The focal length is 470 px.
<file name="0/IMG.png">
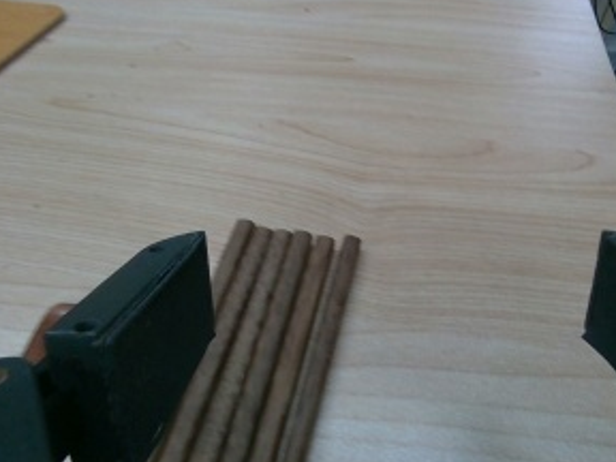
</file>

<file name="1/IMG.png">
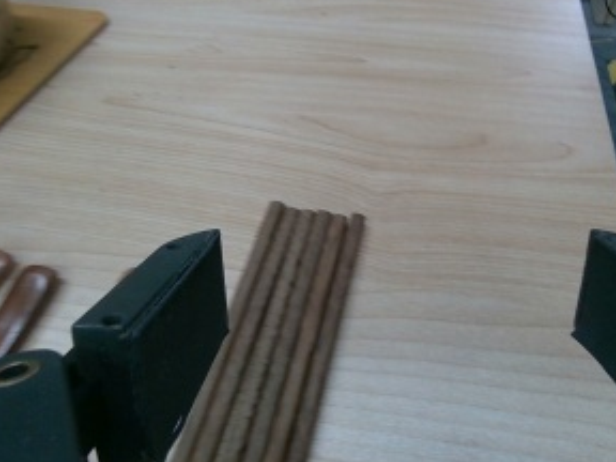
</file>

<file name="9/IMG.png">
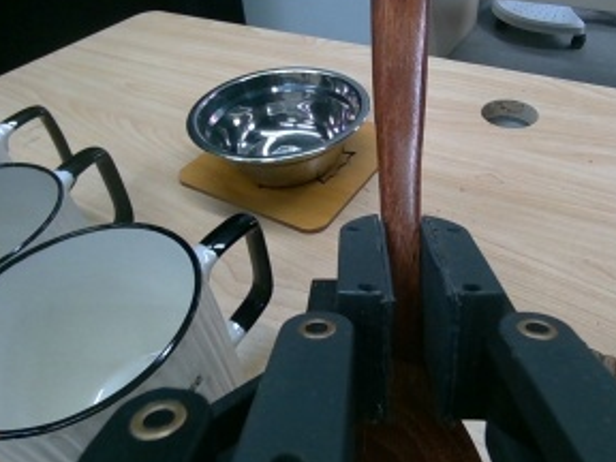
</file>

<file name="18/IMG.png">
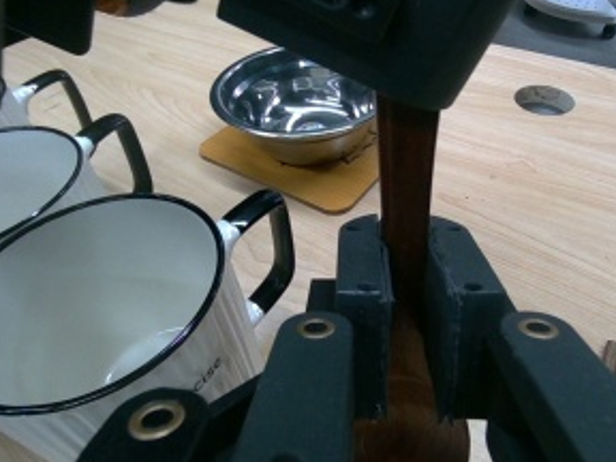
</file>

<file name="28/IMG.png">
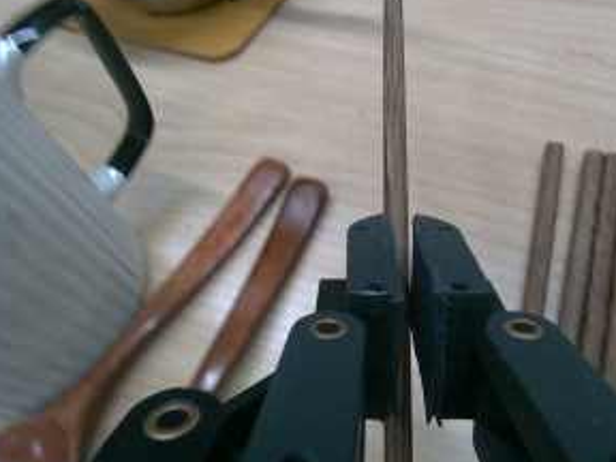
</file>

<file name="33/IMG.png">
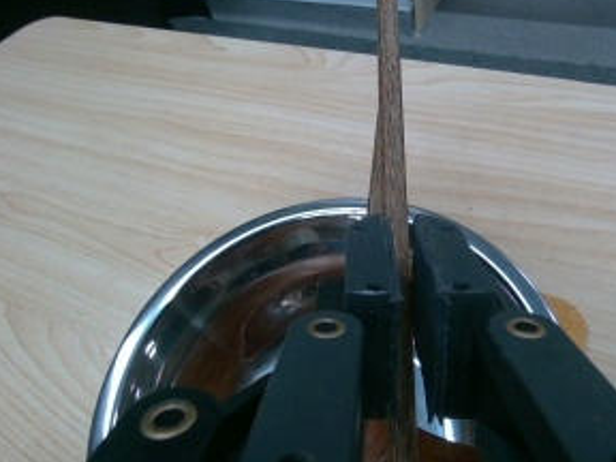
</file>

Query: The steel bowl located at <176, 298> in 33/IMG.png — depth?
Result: Approx. 16.1 centimetres
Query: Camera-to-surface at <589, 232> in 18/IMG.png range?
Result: Approx. 27.0 centimetres
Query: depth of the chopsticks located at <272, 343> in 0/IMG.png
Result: Approx. 14.2 centimetres
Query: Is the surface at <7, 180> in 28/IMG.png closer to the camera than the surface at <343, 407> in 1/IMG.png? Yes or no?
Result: Yes
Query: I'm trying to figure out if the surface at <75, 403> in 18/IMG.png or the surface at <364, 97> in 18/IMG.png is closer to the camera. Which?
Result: The surface at <75, 403> in 18/IMG.png
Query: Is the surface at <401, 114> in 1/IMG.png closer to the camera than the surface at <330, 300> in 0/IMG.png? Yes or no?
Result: No
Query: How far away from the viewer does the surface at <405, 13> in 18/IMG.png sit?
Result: Approx. 5.5 centimetres
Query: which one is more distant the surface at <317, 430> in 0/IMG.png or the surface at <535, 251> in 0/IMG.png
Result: The surface at <535, 251> in 0/IMG.png
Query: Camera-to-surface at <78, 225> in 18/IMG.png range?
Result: Approx. 18.8 centimetres
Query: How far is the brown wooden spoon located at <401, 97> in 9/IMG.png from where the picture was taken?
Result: Approx. 9.2 centimetres
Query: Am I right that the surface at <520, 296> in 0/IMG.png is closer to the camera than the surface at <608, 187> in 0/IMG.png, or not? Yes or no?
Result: Yes
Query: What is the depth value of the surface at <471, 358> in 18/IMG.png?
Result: Approx. 7.3 centimetres
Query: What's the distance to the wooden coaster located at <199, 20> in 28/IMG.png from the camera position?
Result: Approx. 27.2 centimetres
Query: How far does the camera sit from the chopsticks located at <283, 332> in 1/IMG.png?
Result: Approx. 17.1 centimetres
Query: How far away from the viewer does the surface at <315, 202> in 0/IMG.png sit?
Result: Approx. 18.5 centimetres
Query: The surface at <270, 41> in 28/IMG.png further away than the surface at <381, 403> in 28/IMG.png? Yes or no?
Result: Yes
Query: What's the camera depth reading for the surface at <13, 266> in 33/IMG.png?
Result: Approx. 25.6 centimetres
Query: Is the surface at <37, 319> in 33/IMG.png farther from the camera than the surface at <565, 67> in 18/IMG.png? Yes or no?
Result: No
